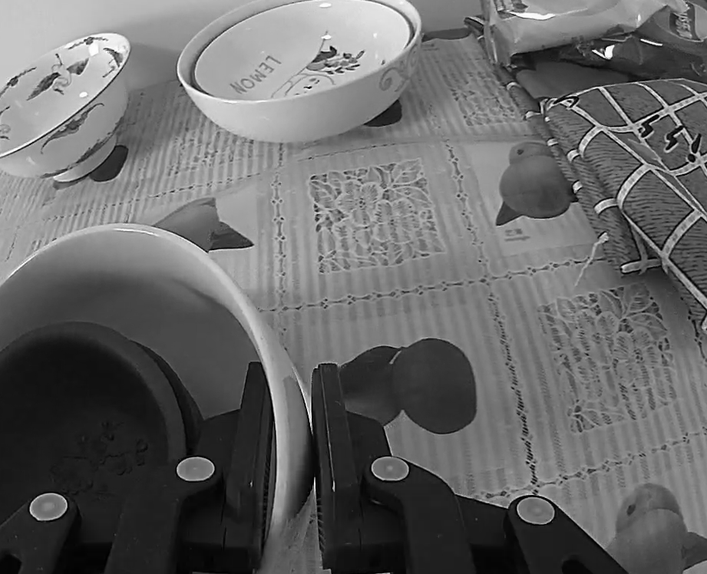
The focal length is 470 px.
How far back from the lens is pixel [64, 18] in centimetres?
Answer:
36.6
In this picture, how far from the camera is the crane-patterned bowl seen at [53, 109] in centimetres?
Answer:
39.6
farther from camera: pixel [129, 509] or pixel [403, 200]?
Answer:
pixel [403, 200]
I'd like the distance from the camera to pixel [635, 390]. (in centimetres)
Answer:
22.4
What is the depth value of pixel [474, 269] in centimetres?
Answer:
27.6
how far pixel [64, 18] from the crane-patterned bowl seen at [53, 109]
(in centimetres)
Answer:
10.2
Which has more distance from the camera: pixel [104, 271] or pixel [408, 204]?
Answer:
pixel [408, 204]
